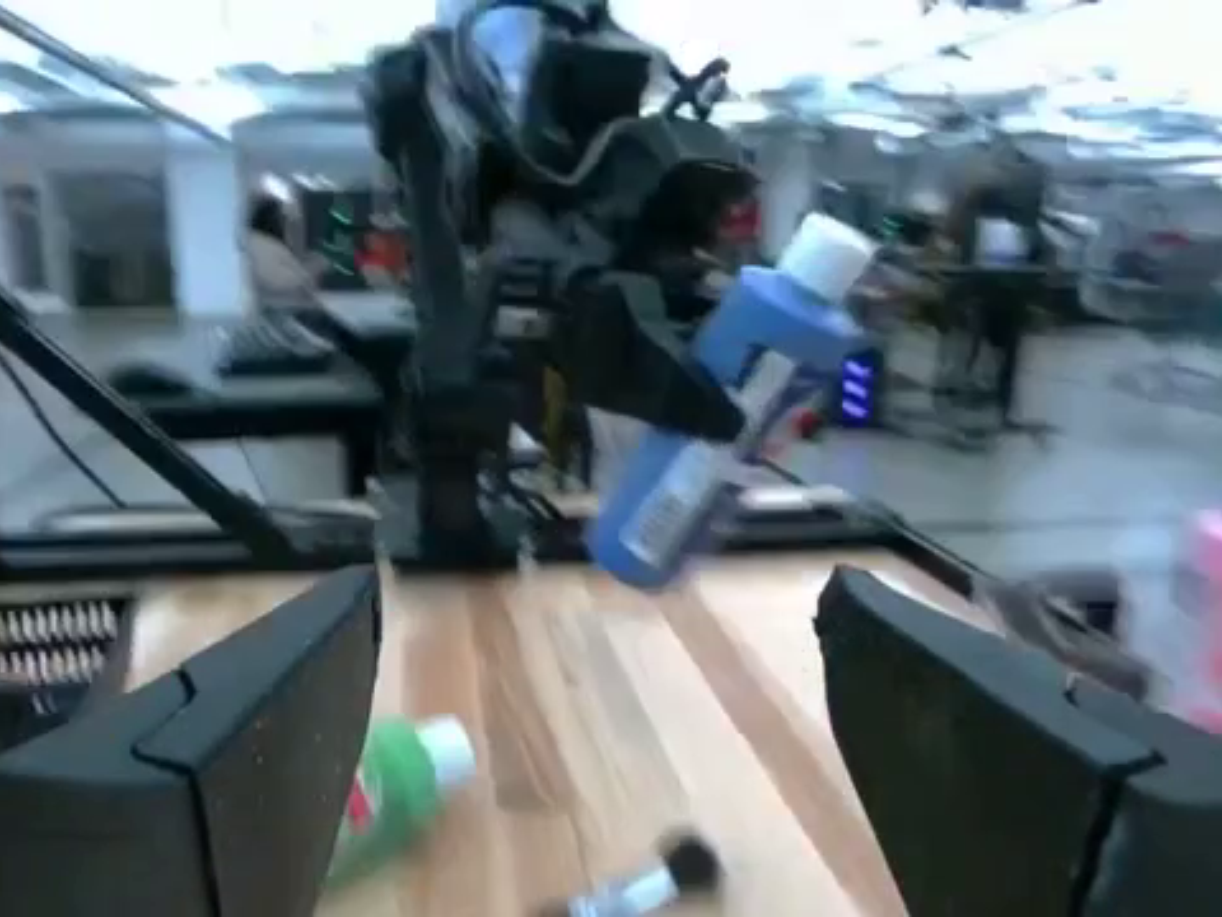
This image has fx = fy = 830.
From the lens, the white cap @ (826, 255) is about 28.9 centimeters away.
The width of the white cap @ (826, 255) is 2.6 centimeters.
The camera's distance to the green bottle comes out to 34.0 centimeters.
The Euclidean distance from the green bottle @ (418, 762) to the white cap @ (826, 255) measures 25.1 centimeters.
